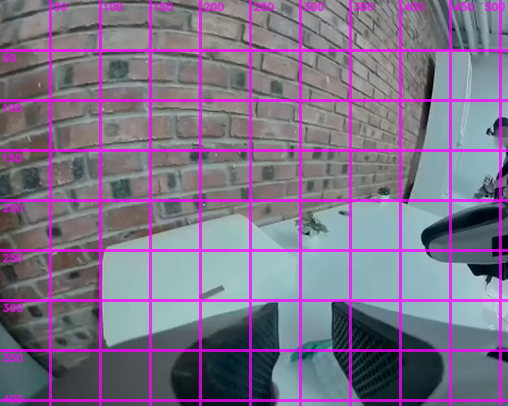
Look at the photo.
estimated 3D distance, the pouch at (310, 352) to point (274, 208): 0.432 m
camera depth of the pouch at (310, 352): 0.194 m
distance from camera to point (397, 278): 0.305 m
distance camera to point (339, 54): 0.492 m
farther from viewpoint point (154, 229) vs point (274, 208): Point (274, 208)
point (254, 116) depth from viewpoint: 0.456 m
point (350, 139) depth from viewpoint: 0.651 m
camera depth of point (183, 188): 0.437 m
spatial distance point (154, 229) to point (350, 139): 0.729 m
